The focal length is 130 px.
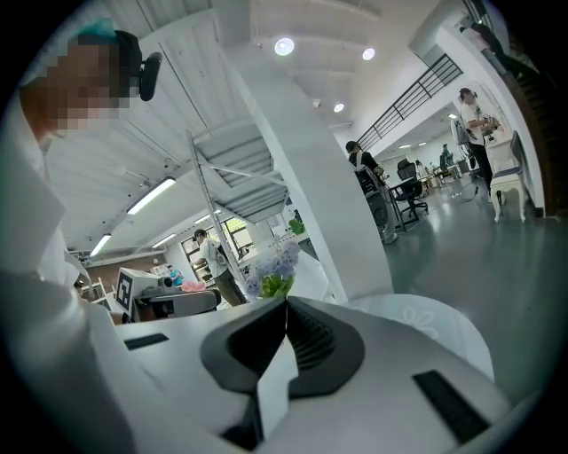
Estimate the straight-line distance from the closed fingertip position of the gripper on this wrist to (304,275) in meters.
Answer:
1.188

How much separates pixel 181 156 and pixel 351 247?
2568 millimetres

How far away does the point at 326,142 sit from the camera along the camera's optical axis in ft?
1.618

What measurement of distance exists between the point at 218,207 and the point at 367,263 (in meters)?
0.898

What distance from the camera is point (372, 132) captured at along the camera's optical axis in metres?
4.156

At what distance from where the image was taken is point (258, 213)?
66.57 inches

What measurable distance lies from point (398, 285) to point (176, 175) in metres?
3.424

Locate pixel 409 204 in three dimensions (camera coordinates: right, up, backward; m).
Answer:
(2.334, 0.450, -1.970)

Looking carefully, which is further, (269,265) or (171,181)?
(171,181)

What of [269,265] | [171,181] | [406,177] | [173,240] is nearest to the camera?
[269,265]

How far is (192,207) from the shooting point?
3.284 metres

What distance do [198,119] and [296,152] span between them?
5.854 feet

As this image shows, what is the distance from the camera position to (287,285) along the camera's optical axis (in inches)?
12.47

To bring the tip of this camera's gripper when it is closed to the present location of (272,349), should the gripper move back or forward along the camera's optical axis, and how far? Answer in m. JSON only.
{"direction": "back", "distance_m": 0.026}

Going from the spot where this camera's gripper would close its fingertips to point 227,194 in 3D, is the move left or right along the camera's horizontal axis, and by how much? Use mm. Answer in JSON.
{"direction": "left", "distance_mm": 352}

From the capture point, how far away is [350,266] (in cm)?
49.7

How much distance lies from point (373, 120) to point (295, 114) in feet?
19.530

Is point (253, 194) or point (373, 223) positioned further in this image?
point (253, 194)

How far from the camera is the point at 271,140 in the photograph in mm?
564

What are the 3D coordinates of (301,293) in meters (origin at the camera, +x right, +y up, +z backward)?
(0.117, -0.484, -0.937)

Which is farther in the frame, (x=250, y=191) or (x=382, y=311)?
(x=250, y=191)

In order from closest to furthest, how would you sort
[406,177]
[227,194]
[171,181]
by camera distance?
[227,194] → [171,181] → [406,177]

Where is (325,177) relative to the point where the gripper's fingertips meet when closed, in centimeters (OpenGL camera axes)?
(16.1, 24.9, -38.4)

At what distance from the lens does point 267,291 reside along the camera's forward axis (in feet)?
0.905

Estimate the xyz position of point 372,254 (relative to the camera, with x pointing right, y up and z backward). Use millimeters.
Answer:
(369, -114, -507)

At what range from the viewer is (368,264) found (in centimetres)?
50.5

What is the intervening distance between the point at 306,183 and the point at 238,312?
48.0 cm
